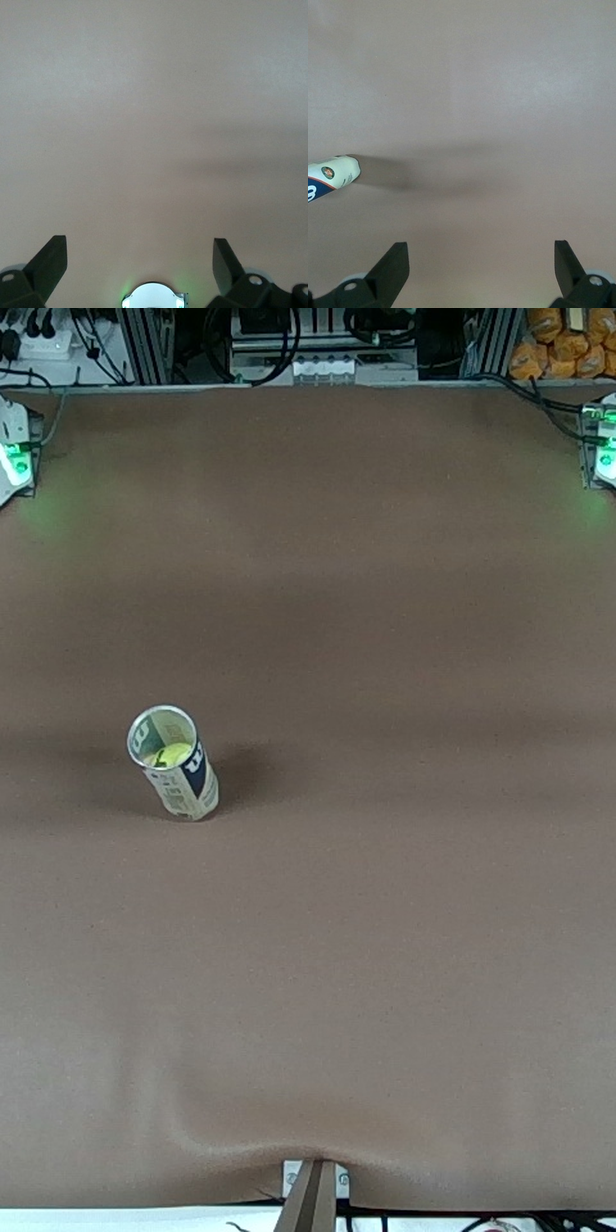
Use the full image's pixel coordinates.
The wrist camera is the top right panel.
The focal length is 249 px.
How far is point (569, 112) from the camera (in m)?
0.585
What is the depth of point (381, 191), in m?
0.629
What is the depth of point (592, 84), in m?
0.573
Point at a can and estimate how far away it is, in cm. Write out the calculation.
Position in the image: (323, 180)
Edge pixels: (314, 163), (328, 192)
Apparent size = sqrt((328 - 314)^2 + (192 - 163)^2) = 32 px
Actual size: about 6.6 cm
Distance = focal length * actual size / apparent size = 249 * 6.6 / 32 = 51.4 cm
